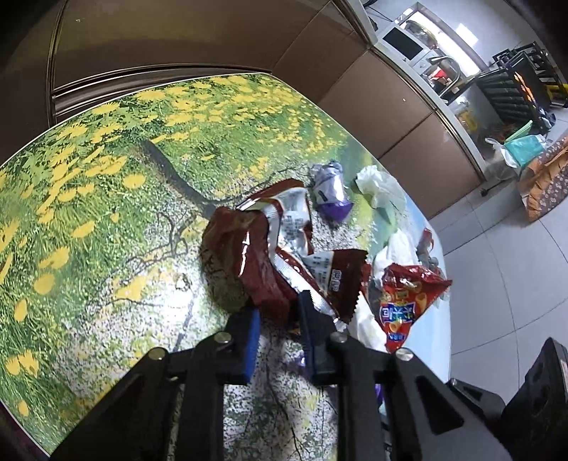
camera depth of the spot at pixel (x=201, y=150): 6.6 inches
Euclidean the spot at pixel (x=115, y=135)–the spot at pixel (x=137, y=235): 3.9 inches
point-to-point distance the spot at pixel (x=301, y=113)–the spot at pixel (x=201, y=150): 9.3 inches
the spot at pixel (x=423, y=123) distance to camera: 31.3 inches
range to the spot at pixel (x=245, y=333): 3.3 inches
